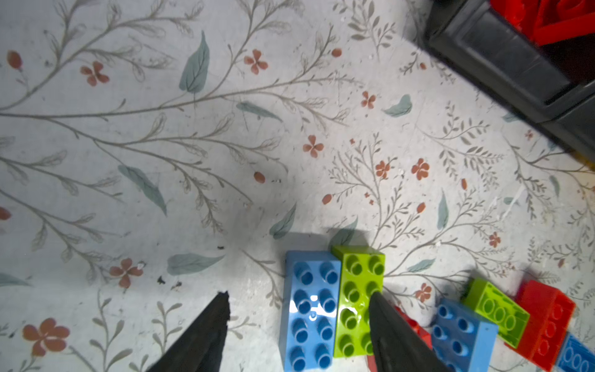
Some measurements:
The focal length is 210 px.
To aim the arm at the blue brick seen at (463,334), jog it 123 mm right and 73 mm down.
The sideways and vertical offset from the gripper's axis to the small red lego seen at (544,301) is 218 mm right and 80 mm down.
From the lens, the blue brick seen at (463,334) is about 154 mm away.
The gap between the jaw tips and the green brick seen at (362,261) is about 59 mm.
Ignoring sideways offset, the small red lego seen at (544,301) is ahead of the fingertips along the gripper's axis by 58 mm.
